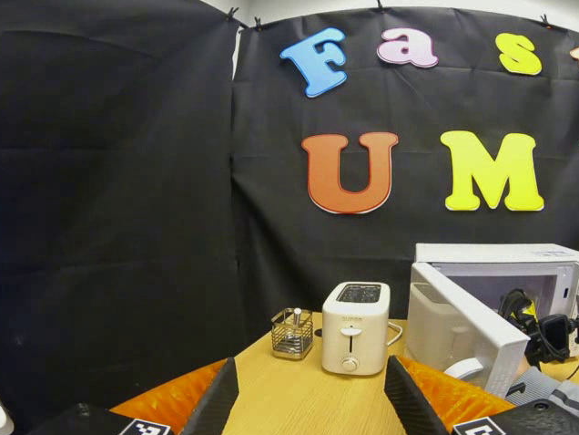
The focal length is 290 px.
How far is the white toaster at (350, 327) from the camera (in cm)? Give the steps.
Actual span ≈ 11.3 cm
Edges: (322, 326), (387, 329)
Span in the image = sqrt((387 - 322)^2 + (329 - 326)^2) = 65 px
Distance from the camera = focal length * actual span / span in the image = 290 * 11.3 / 65 = 50.4 cm
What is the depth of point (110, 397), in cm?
54.1
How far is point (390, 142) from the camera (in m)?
0.85
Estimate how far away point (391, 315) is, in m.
0.87
